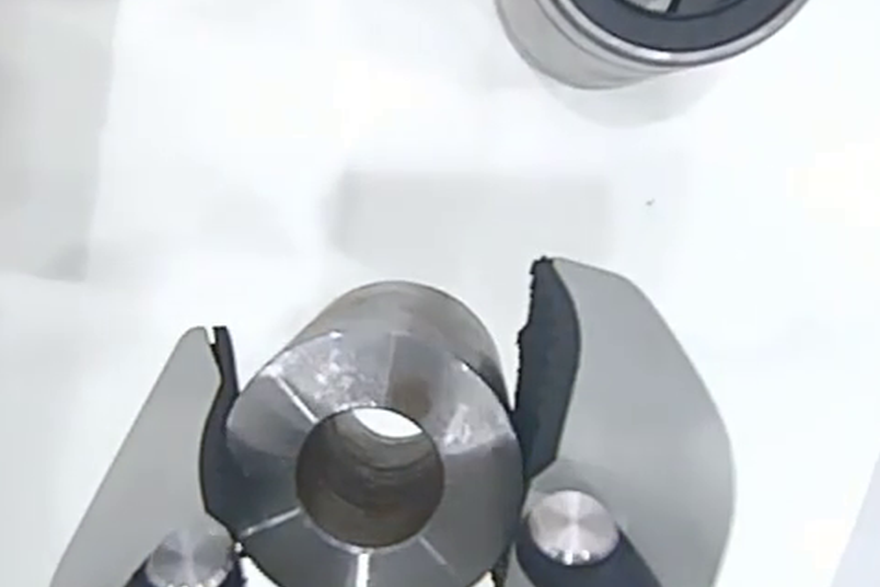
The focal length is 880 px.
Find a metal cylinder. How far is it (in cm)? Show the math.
Pixel: (370, 444)
Edge pixels: (228, 483), (511, 424)
Apparent span = √((511 - 228)² + (483 - 424)²) = 289 px
Actual span ≈ 3.4 cm
Depth = focal length × actual span / apparent span = 880 × 3.4 / 289 = 10.4 cm
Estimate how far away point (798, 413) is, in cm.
22.0
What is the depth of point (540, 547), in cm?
8.6
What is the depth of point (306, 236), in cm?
22.0
